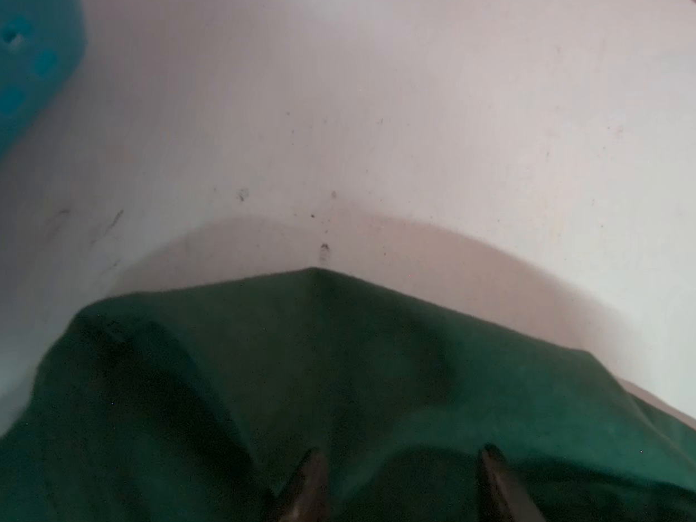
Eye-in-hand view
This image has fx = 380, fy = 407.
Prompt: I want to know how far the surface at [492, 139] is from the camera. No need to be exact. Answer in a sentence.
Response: Seen from the camera, the surface at [492, 139] lies at a depth of 13 centimeters.

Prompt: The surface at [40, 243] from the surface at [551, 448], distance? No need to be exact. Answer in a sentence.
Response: Measured in 3D, the distance from the surface at [40, 243] to the surface at [551, 448] is 15 centimeters.

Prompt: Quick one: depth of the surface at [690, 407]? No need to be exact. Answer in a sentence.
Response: The depth of the surface at [690, 407] is 14 centimeters.

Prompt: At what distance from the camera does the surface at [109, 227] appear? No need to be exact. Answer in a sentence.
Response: The range from the camera to the surface at [109, 227] is 11 centimeters.

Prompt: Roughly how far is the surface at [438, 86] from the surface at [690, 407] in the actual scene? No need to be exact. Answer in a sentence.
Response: The 3D distance between the surface at [438, 86] and the surface at [690, 407] comes to 16 centimeters.

